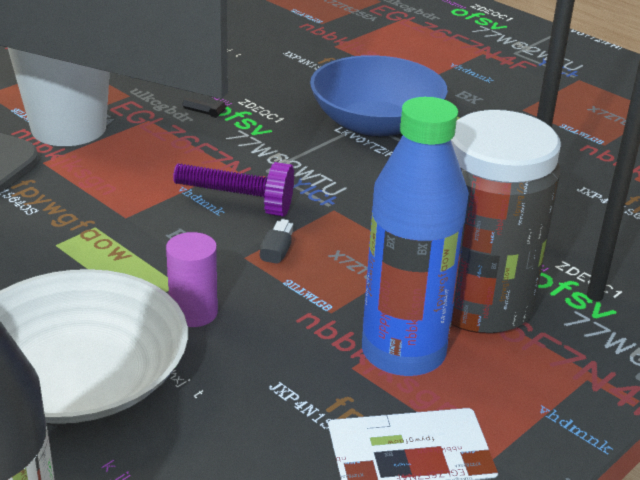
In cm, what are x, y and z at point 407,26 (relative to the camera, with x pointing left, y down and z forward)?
(-8.8, -21.5, 108.9)

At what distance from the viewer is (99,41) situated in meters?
0.658

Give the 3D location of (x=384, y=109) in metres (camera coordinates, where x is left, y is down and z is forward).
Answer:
(-0.056, -0.112, 0.930)

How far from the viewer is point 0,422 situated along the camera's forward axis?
40.9 centimetres

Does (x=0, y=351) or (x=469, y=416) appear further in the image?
(x=469, y=416)

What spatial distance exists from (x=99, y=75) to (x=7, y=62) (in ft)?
0.610

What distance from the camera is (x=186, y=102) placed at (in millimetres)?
920

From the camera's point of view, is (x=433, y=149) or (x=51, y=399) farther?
(x=51, y=399)

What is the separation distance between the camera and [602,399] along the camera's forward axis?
64.3cm

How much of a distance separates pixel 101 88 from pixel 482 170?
0.361 m

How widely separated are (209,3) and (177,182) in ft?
0.696

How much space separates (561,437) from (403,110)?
0.682 feet

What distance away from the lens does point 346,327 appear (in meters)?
0.690

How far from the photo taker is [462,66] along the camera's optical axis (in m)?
1.016

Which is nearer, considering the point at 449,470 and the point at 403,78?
the point at 449,470

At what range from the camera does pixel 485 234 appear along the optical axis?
641mm

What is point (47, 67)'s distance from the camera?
815mm
